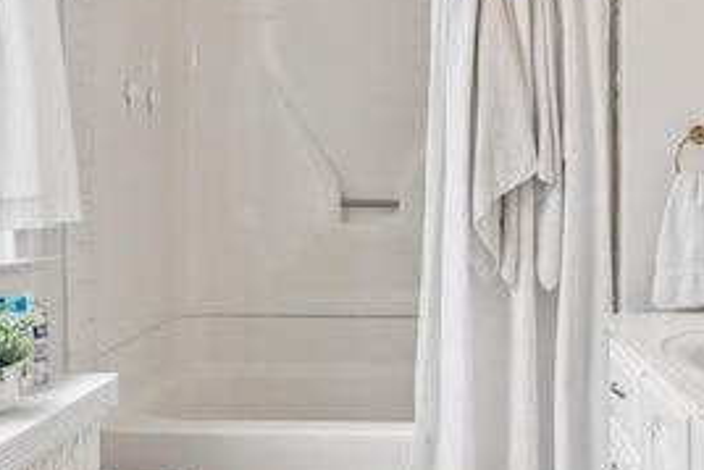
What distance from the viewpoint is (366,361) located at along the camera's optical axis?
11.8 feet

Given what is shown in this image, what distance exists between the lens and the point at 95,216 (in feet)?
8.95

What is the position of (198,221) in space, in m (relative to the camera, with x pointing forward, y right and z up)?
(3.59, -0.58, 0.06)

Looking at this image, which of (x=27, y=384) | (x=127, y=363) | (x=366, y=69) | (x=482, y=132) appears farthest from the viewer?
(x=366, y=69)

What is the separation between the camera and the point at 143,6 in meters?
3.12

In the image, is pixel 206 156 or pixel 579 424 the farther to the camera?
pixel 206 156

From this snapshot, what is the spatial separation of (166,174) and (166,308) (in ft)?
1.60

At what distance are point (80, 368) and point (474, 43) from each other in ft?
4.58

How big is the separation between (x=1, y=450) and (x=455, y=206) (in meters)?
1.31

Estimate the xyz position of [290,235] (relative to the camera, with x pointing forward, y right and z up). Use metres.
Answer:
(3.59, -0.23, 0.00)

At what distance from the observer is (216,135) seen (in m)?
3.58

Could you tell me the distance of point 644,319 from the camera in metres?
2.13

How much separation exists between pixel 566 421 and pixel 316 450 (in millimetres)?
697

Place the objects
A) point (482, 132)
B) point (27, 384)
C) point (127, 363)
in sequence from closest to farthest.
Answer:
point (27, 384) < point (482, 132) < point (127, 363)

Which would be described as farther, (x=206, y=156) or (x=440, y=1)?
(x=206, y=156)

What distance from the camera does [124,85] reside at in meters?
2.97

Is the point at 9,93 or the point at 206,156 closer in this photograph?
the point at 9,93

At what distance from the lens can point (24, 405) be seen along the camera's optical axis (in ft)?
5.95

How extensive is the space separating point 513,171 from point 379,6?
4.47ft

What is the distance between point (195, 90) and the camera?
357 centimetres

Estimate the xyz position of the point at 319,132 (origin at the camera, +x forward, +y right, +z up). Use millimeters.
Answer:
(3556, -122, 398)

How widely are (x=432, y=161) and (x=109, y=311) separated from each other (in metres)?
1.09

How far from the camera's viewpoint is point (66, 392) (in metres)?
1.93
